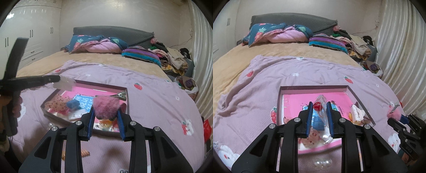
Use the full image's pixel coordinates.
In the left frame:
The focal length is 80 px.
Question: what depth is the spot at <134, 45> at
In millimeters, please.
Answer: 1677 mm

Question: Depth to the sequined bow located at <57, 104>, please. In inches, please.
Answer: 10.1 in

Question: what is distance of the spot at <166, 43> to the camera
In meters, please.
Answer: 1.468 m

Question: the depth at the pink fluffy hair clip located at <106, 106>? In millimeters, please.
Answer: 101 mm

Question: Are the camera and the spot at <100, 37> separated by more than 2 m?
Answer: No

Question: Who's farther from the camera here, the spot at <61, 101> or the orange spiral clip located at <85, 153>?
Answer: The spot at <61, 101>

